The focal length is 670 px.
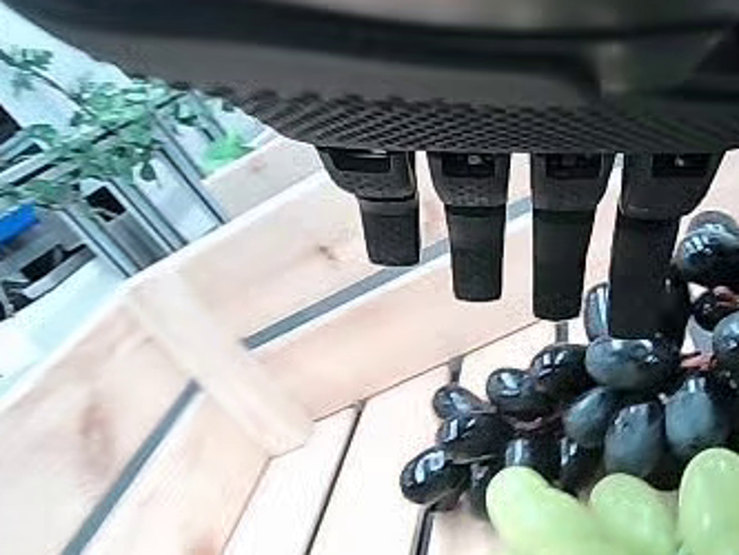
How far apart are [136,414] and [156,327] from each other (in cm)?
5.6

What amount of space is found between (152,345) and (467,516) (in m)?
0.218

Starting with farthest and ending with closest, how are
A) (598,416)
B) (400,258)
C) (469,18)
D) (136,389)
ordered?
(136,389), (598,416), (400,258), (469,18)

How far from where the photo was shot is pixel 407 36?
5.9 cm

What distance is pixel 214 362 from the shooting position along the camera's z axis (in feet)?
1.413

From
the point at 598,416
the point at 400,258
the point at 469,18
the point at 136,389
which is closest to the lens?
the point at 469,18

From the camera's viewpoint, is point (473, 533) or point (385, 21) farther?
point (473, 533)

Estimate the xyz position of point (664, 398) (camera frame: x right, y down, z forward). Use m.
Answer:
(0.108, 0.043, 0.230)

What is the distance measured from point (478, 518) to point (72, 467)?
0.195m

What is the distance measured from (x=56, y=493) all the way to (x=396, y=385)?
190 millimetres

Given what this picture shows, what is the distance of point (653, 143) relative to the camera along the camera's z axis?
0.254 feet

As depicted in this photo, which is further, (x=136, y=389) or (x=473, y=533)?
(x=136, y=389)

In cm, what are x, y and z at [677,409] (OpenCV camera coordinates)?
(10.5, 4.4, 21.3)

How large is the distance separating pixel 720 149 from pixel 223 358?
0.383 metres

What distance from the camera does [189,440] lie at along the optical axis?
39.9cm

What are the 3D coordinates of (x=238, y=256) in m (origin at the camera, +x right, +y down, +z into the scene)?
(-0.073, -0.011, 0.417)

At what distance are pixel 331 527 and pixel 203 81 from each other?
0.321m

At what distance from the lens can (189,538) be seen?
1.201ft

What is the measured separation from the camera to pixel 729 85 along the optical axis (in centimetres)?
6.4

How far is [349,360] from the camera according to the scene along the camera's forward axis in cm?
43.5

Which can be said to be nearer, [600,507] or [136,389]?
[600,507]

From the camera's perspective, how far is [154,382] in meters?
0.406

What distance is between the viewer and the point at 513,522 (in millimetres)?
194
